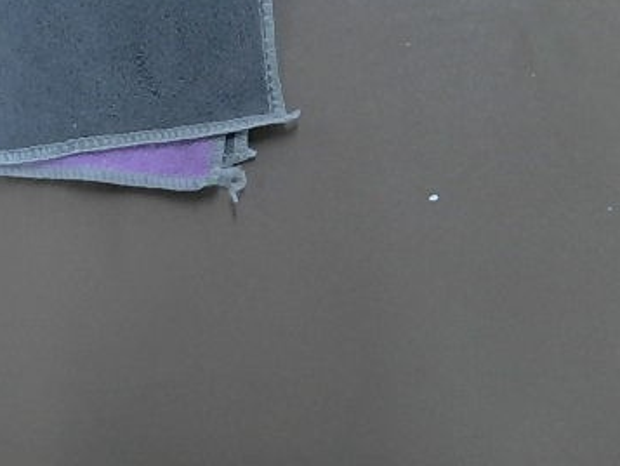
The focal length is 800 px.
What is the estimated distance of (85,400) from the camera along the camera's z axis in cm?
31.2

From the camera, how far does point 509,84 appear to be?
1.026ft

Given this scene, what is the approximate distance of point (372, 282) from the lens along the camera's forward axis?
12.19 inches

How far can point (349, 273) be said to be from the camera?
31.0 centimetres

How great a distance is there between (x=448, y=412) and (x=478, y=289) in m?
0.05

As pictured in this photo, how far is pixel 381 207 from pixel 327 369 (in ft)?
0.21

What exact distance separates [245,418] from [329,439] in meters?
0.03

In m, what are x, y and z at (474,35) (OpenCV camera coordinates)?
(0.062, -0.075, 0.315)

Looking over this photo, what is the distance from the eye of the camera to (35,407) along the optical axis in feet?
1.03

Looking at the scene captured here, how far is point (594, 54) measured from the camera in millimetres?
312

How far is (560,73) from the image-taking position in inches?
12.29

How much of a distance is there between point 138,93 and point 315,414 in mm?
142

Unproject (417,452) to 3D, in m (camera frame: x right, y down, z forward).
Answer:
(0.039, 0.081, 0.303)

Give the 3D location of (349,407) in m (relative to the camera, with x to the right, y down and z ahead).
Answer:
(0.015, 0.066, 0.306)

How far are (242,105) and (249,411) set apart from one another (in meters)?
0.12

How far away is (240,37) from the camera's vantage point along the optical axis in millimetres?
311

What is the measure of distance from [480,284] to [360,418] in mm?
67

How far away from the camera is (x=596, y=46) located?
31.2cm
